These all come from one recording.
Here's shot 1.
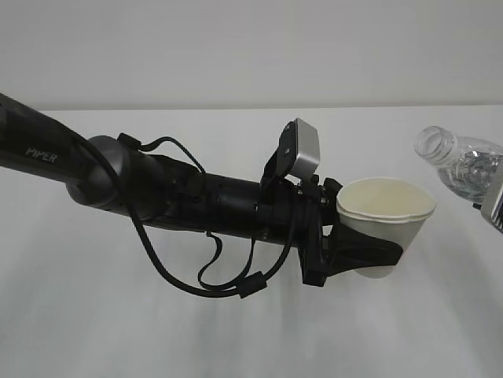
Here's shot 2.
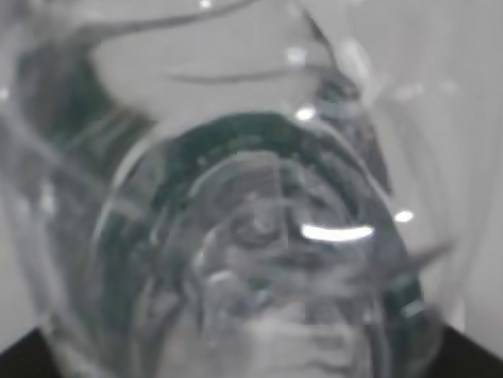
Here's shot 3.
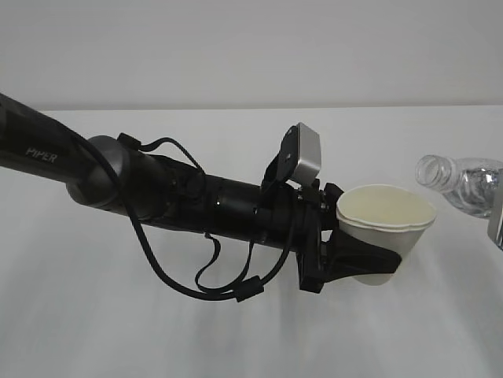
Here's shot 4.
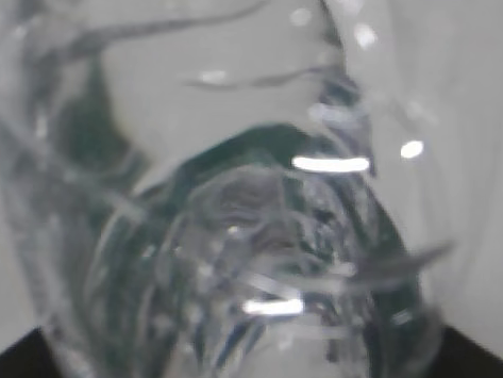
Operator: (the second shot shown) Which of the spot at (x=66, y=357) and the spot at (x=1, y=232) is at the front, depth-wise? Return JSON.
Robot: {"value": "spot at (x=66, y=357)"}
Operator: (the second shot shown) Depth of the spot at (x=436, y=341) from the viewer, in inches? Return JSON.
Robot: {"value_in": 3.2}
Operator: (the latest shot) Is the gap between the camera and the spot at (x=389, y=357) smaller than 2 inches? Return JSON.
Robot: {"value": false}
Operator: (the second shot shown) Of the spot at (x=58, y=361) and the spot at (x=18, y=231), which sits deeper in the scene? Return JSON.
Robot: {"value": "spot at (x=18, y=231)"}
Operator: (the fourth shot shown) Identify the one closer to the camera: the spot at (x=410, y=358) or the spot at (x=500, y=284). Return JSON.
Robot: {"value": "spot at (x=410, y=358)"}
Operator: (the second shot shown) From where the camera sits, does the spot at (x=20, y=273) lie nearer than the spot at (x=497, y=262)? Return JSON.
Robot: {"value": true}
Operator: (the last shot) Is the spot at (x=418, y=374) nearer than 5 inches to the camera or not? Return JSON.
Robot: {"value": true}
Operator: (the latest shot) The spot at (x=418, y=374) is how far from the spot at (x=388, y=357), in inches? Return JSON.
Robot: {"value_in": 0.4}
